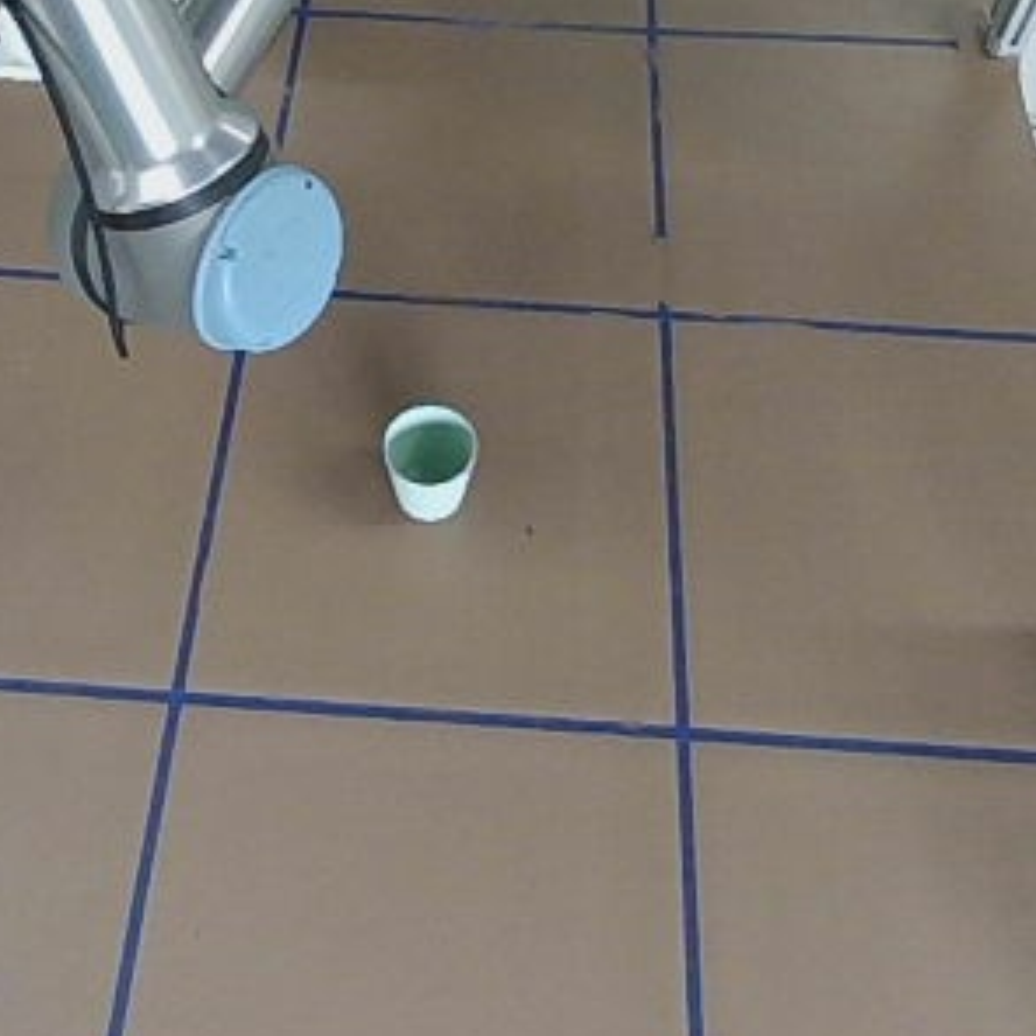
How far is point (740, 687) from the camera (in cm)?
102.9
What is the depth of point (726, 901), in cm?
93.7
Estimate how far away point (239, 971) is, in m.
0.912
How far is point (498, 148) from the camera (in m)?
1.358
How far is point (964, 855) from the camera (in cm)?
95.5
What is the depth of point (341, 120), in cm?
138.0
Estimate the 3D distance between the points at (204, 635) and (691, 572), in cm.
40.7
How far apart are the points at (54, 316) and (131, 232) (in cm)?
49.8
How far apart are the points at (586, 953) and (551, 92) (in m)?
0.855
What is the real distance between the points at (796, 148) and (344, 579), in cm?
67.3
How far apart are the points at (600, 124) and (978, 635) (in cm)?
62.9
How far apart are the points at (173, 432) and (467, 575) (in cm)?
29.6
